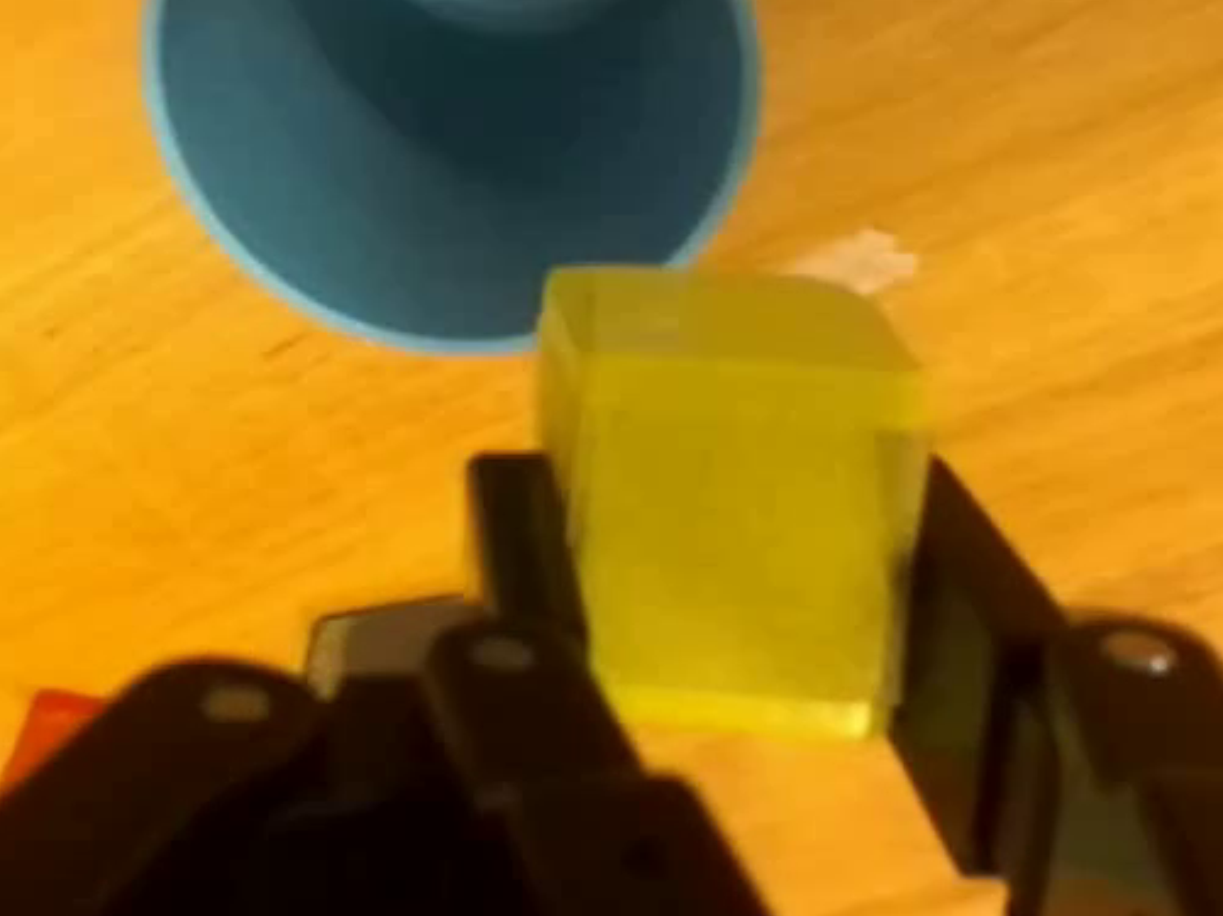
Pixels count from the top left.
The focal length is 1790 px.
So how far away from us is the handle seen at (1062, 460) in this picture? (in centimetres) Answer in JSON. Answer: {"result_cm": null}
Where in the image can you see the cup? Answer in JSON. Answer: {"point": [430, 164]}
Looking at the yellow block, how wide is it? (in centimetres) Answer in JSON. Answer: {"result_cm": 3.1}
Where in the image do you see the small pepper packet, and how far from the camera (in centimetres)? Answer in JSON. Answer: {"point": null, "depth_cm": null}
